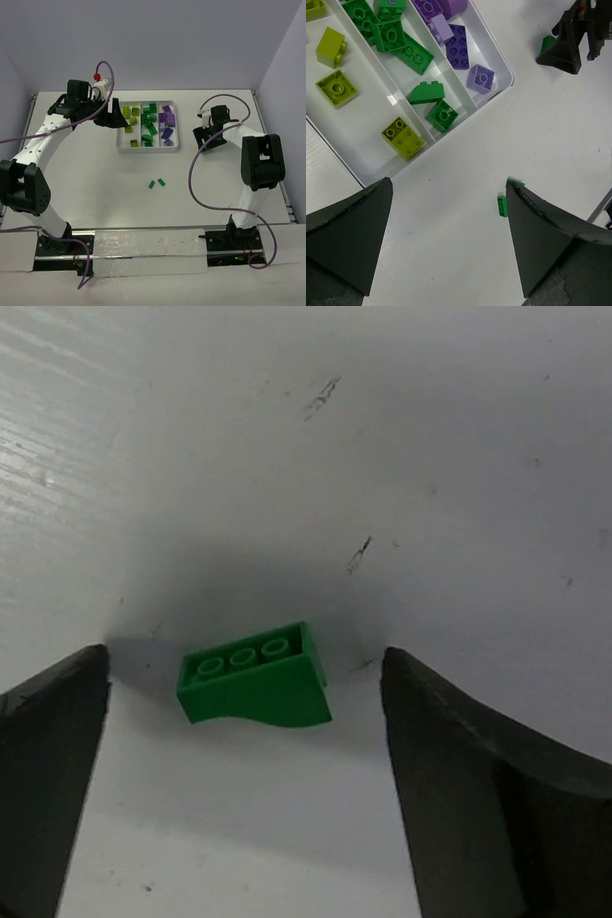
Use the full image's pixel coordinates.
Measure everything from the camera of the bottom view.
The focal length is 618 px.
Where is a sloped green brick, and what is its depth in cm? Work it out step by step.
Position in the image: (252, 687)
Edge pixels: (183, 707), (320, 670)
Apparent size = √((320 - 183)² + (707 - 670)²) = 142 px
Physical size ≈ 3.3 cm
Distance from the camera = focal length × physical size / apparent size = 618 × 3.3 / 142 = 14.4 cm
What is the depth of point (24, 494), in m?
0.14
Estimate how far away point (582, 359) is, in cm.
12.4
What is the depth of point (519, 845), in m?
0.07
